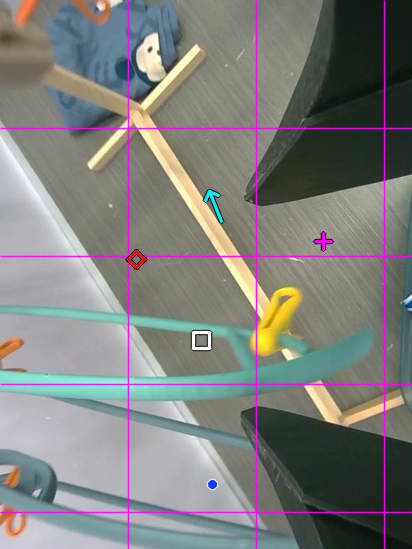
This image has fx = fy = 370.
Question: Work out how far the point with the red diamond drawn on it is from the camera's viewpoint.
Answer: approximately 70.0 centimeters

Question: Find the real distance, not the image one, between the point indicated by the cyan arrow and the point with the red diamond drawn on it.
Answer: approximately 19.1 centimeters

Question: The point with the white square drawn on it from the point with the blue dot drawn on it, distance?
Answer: approximately 27.2 centimeters

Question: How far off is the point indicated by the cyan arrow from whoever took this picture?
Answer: approximately 61.9 centimeters

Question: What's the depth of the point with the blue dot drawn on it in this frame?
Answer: approximately 66.0 centimeters

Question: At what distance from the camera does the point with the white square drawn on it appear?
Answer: approximately 66.5 centimeters

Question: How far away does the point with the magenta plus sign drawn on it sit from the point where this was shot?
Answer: approximately 55.3 centimeters

